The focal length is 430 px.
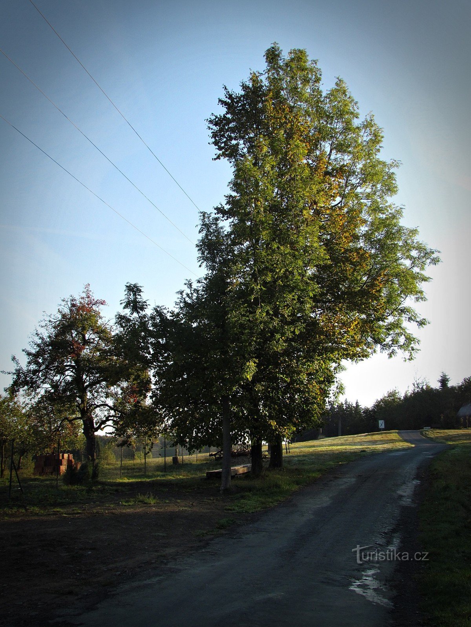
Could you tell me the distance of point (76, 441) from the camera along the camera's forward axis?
27266mm

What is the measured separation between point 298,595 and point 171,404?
12148 mm

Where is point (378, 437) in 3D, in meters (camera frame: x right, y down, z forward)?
(18.30, 15.84, 54.81)

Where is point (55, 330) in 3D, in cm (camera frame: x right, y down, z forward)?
(-1077, 104, 2566)

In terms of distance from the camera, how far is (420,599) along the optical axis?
6.52m

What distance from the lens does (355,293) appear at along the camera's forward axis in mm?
20141

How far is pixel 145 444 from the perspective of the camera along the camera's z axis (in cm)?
2494

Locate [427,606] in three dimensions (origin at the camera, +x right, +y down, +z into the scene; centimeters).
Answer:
(275, 421, 615)

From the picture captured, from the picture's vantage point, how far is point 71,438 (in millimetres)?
25984

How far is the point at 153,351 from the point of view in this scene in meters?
18.1

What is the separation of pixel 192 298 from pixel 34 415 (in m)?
14.4

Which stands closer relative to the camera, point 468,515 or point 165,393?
point 468,515

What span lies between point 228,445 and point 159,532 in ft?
23.9

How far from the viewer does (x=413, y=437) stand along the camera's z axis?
169 feet

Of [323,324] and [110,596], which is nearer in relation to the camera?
[110,596]

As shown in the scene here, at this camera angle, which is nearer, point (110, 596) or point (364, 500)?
point (110, 596)

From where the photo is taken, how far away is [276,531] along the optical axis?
10.8m

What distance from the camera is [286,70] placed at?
2175 centimetres

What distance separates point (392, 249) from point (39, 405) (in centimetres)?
2151

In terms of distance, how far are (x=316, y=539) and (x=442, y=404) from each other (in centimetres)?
7875

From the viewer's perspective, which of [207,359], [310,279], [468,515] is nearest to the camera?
[468,515]

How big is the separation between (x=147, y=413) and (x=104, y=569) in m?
11.8

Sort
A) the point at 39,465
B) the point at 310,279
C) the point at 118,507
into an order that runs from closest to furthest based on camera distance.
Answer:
the point at 118,507 < the point at 310,279 < the point at 39,465
